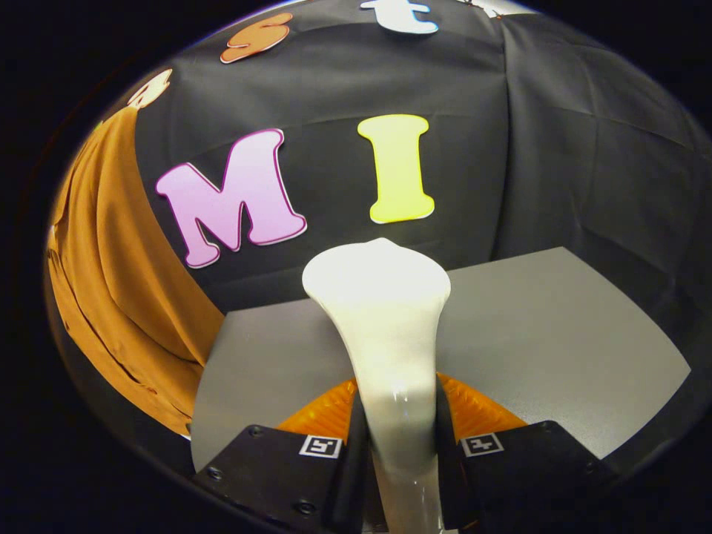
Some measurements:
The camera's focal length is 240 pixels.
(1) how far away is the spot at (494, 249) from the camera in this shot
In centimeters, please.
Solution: approx. 80.0cm
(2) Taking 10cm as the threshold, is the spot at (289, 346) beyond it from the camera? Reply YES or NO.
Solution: YES
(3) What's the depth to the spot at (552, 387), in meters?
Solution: approx. 0.122m
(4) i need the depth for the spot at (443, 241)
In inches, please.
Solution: approx. 28.4in
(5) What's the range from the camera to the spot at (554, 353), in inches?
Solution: approx. 5.8in
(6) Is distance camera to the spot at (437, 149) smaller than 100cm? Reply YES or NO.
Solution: YES
